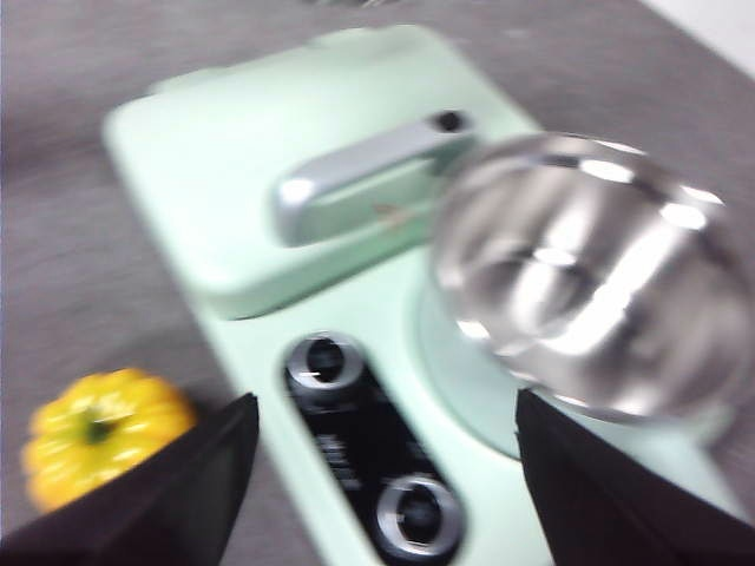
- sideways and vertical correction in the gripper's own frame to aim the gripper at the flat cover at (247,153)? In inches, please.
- To center the flat cover at (247,153) on the tool axis, the gripper moves 3.4 in left and 1.0 in up.
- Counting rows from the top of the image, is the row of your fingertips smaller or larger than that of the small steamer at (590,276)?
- The row number is larger for the fingertips.
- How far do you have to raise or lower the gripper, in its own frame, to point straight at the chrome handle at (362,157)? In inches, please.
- The gripper should go 1.2 in up.
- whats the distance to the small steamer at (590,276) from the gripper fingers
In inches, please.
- 8.0 in, roughly.
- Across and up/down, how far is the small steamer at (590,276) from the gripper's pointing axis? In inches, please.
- The gripper should go 4.3 in right and 1.2 in down.
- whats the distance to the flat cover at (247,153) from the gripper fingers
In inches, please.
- 9.8 in, roughly.
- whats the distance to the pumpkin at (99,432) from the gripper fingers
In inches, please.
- 8.3 in, roughly.
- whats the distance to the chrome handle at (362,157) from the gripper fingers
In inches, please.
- 7.5 in, roughly.
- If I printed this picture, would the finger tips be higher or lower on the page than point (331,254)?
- The finger tips are lower in the picture.
